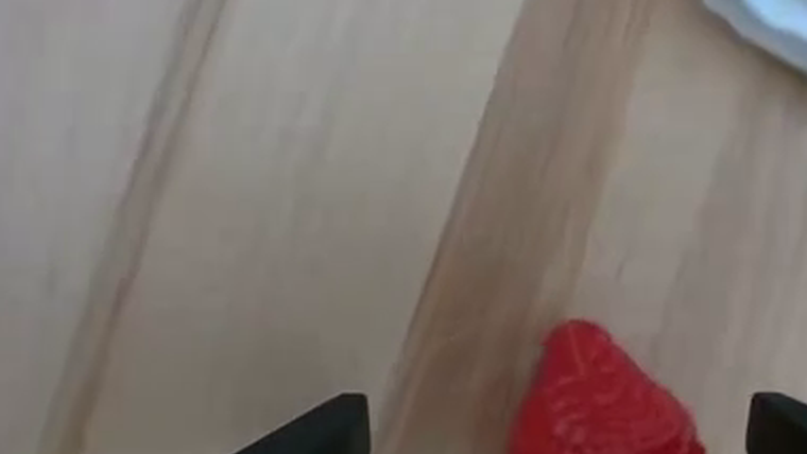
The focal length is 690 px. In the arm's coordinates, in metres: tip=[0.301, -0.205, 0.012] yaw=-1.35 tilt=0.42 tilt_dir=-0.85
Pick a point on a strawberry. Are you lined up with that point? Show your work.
Strawberry: pixel (604, 431)
Spot straight below the gripper: (565, 430)
Error right in the image ≈ 0.002 m
Error up in the image ≈ 0.002 m
Image right, in the arm's axes = (cos(yaw), sin(yaw)) = (cos(-1.35), sin(-1.35)) = (0.219, -0.976)
Image up, in the arm's axes = (-sin(yaw), cos(yaw)) = (0.976, 0.219)
Move = error right × image right + error up × image up = 0.002 × (0.219, -0.976) + 0.002 × (0.976, 0.219) = (0.002, -0.002) m
New position = tip + move = (0.301, -0.205) + (0.002, -0.002) = (0.303, -0.207) m
Distance to move = √(0.002² + (-0.002)²) = 0.003 m
Lined up (within 0.02 m)? 0.003 < 0.02, so yes
